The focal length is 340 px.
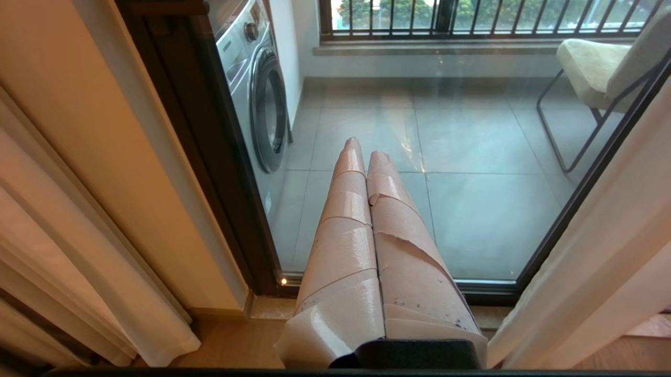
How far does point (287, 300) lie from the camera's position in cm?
121.1

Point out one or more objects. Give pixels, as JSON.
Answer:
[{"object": "cushioned chair", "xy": [592, 63]}, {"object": "heavier curtain", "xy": [78, 262]}]
